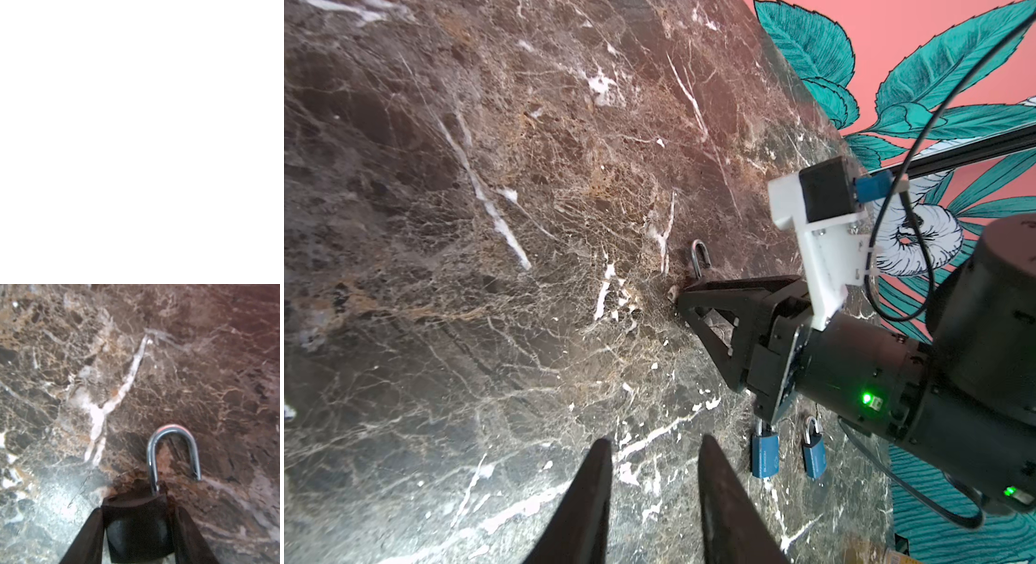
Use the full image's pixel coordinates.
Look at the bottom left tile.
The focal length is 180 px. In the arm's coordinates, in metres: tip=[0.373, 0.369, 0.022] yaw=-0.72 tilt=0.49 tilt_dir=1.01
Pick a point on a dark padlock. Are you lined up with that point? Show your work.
Dark padlock: pixel (137, 528)
Going straight down, the gripper lands at: (135, 518)
Gap right in the image ≈ 0.001 m
Gap up in the image ≈ -0.002 m
Image right, in the arm's axes = (cos(yaw), sin(yaw)) = (cos(-0.72), sin(-0.72)) = (0.752, -0.659)
Image up, in the arm's axes = (-sin(yaw), cos(yaw)) = (0.659, 0.752)
Move = gap right · image right + gap up · image up = 0.001 · (0.752, -0.659) + (-0.002) · (0.659, 0.752) = (-0.001, -0.002) m
Goal = tip + move = (0.373, 0.369) + (-0.001, -0.002) = (0.372, 0.367) m
Distance to move = √((-0.001)² + (-0.002)²) = 0.002 m
Lined up (within 0.02 m)? 0.002 < 0.02, so yes
